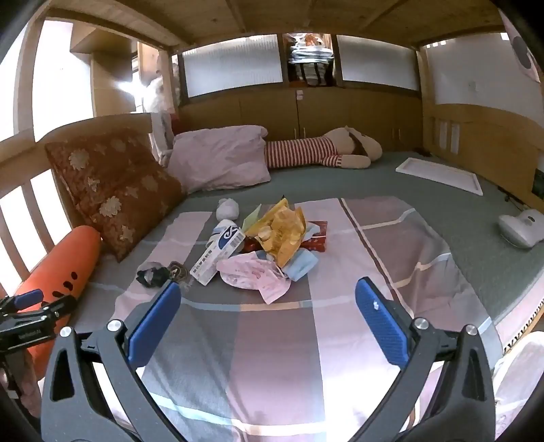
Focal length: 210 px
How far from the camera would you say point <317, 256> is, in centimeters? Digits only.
43.3
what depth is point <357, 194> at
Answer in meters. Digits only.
0.695
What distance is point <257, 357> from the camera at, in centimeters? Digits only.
24.9
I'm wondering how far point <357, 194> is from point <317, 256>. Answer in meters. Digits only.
0.376
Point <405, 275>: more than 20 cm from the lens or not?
yes
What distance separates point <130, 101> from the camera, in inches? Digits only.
78.1
